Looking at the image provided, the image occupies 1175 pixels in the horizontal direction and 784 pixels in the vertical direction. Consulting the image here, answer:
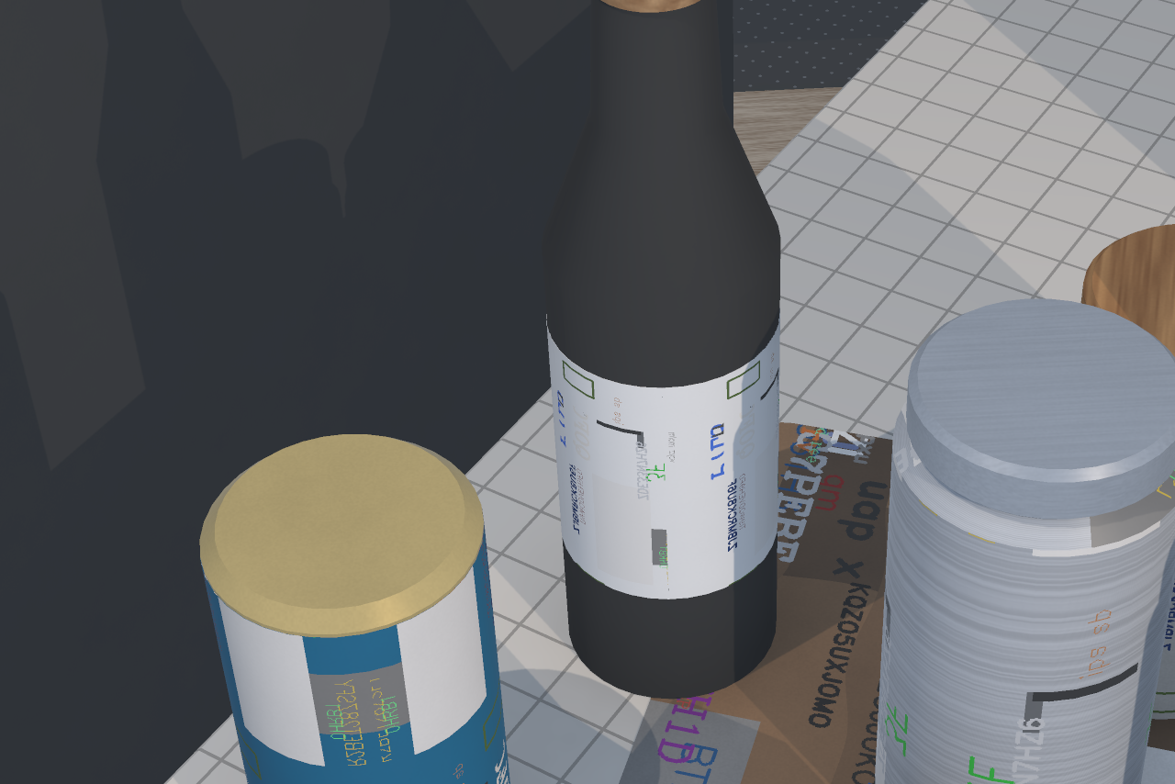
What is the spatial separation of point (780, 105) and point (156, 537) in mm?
1341

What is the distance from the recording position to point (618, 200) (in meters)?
0.574

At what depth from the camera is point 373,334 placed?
3.665 feet

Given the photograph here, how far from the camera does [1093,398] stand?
53.8cm

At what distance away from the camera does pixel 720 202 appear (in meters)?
0.576

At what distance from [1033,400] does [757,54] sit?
1839 mm

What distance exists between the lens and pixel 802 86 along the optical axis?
2301 millimetres

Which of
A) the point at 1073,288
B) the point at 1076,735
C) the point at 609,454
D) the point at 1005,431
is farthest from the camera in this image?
the point at 1073,288

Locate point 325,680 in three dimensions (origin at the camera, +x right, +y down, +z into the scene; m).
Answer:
(-0.059, 0.065, 0.545)

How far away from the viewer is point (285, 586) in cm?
54.1

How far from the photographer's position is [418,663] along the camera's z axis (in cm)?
54.8

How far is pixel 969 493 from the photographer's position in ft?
1.749

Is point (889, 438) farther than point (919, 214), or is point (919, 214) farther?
point (919, 214)

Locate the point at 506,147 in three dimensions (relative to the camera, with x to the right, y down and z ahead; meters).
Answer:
(-0.039, -0.118, 1.163)

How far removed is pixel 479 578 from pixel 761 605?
5.21 inches

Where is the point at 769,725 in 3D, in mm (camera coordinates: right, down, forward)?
(50, 92, 663)

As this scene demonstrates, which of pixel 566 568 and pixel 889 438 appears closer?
pixel 566 568

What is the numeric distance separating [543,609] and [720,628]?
0.065 meters

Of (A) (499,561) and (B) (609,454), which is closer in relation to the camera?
(B) (609,454)

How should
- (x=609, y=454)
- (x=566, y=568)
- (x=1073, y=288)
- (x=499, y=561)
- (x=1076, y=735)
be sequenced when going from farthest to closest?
(x=1073, y=288) → (x=499, y=561) → (x=566, y=568) → (x=609, y=454) → (x=1076, y=735)

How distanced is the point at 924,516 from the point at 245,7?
49.3cm

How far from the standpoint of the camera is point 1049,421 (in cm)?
53.3

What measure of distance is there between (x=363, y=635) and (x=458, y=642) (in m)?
0.028
